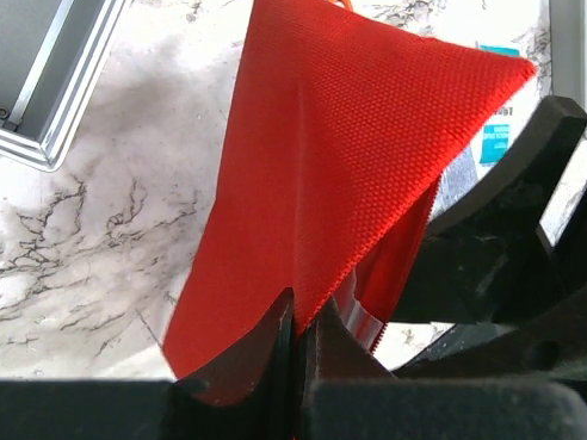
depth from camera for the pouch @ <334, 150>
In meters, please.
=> Close to 0.113 meters.
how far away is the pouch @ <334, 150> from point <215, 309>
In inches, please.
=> Somewhere around 3.9 inches.
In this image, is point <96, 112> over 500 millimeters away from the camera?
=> no
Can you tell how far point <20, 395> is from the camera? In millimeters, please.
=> It's roughly 34 millimeters from the lens.
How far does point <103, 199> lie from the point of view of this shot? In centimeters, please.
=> 23.3 centimeters, roughly.
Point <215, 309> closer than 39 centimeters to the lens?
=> yes
